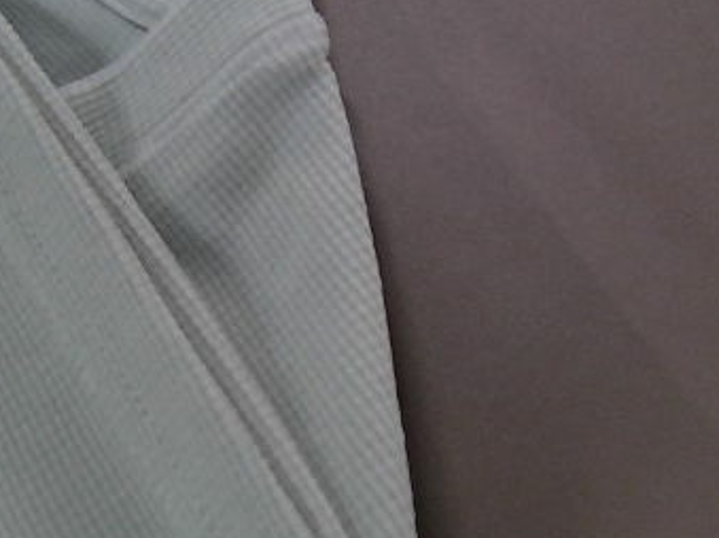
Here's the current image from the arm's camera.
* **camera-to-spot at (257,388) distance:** 182 millimeters
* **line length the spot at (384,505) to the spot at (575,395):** 42 millimeters
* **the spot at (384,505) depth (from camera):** 178 millimeters
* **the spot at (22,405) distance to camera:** 187 millimeters
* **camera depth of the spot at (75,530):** 178 millimeters
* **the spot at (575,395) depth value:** 188 millimeters
